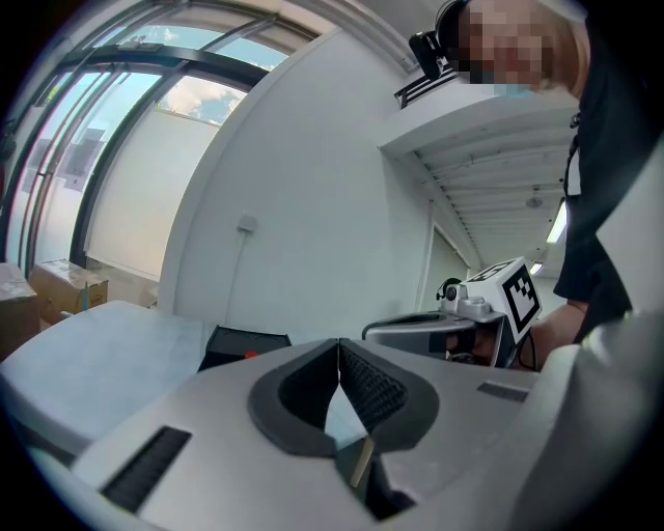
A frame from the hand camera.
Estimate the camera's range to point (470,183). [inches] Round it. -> about 60 inches
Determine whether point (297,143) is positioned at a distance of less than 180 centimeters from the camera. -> yes
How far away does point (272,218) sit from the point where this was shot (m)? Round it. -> about 0.87 meters
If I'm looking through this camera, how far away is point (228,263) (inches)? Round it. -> about 30 inches
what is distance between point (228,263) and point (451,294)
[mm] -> about 931 millimeters
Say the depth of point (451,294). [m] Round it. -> about 0.17 meters
